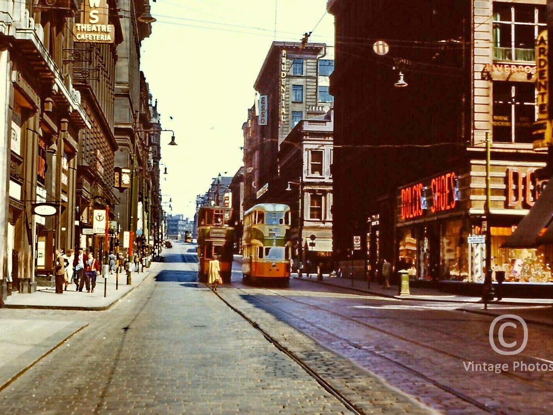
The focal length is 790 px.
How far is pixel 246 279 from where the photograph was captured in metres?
52.0

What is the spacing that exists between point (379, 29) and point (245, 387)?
49030 mm

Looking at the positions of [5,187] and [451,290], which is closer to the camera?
[5,187]

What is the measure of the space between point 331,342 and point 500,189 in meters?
24.6

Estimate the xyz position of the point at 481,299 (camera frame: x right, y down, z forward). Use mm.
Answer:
(9040, 4041, 34818)

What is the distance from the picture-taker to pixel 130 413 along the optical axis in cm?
890

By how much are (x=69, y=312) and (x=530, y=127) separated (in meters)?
24.9

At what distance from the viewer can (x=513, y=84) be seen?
39013mm

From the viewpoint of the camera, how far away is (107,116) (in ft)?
230

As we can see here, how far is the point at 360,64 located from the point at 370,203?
11514mm

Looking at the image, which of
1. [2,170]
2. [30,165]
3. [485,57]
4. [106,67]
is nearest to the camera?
[2,170]

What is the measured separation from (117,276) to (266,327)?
2213cm

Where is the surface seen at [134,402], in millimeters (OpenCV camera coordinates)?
(-1738, 2382, 9578)

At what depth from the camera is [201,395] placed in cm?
1003

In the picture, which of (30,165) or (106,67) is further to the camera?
(106,67)

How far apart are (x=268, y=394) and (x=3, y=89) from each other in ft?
69.0

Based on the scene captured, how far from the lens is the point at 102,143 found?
65.5 meters

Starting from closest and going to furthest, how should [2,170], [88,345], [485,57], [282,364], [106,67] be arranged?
[282,364] → [88,345] → [2,170] → [485,57] → [106,67]

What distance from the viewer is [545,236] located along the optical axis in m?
26.1

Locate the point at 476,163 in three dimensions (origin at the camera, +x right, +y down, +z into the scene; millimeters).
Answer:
(9719, -2131, 38453)

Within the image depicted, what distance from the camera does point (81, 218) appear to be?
5332cm

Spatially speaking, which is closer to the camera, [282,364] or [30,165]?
[282,364]

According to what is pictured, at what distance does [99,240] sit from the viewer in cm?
6542
